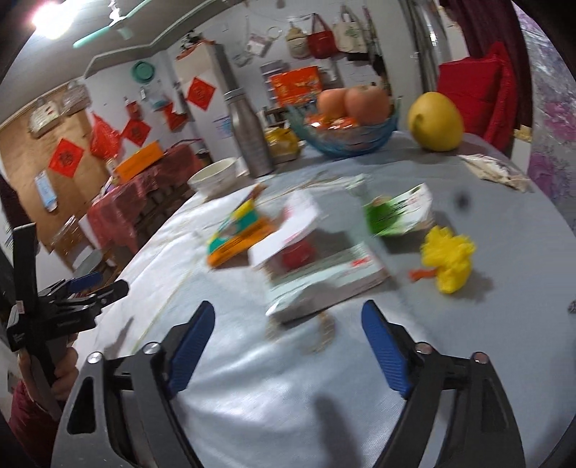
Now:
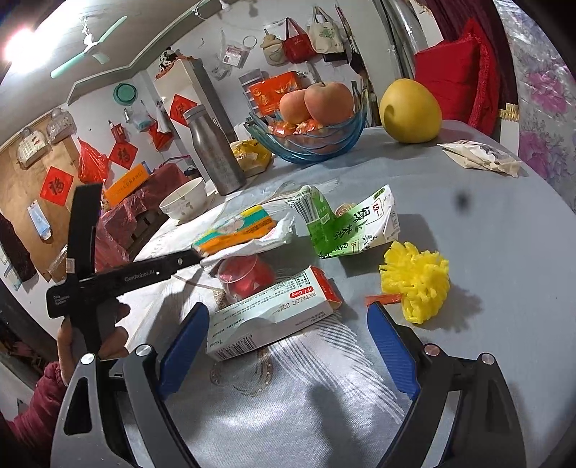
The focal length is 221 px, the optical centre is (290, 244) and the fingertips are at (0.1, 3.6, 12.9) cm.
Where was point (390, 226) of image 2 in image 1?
[430, 215]
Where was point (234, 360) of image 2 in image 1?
[295, 321]
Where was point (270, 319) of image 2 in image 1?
[331, 284]
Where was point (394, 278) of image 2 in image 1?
[434, 254]
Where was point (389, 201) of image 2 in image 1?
[427, 196]
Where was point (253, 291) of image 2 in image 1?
[303, 262]
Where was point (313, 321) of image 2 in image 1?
[367, 288]
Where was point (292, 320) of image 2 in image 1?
[349, 286]
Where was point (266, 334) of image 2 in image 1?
[326, 298]
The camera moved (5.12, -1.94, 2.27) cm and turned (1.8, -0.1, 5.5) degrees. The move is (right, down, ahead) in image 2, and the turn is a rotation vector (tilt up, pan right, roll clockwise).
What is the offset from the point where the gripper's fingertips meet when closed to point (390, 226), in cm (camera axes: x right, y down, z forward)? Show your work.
Same point in image 1: (430, 215)
Lens distortion: too large to triangulate
Estimated depth ≈ 15.3 cm
Right of the camera ≈ 7.5 cm
Down from the camera ≈ -1.3 cm
From the fingertips = (right, down, depth) - fingertips = (7.5, -1.3, 15.3) - (0.1, 3.6, 12.9) = (7.4, -4.9, 2.4) cm
Between the fingers? no
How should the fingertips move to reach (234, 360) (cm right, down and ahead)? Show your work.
Same point in image 1: (295, 321)
Lens distortion: too large to triangulate
Estimated depth ≈ 15.0 cm
Right of the camera ≈ -4.3 cm
Down from the camera ≈ 9.0 cm
From the fingertips = (right, down, depth) - fingertips = (-4.3, 9.0, 15.0) - (0.1, 3.6, 12.9) = (-4.4, 5.4, 2.1) cm
Between the fingers? no
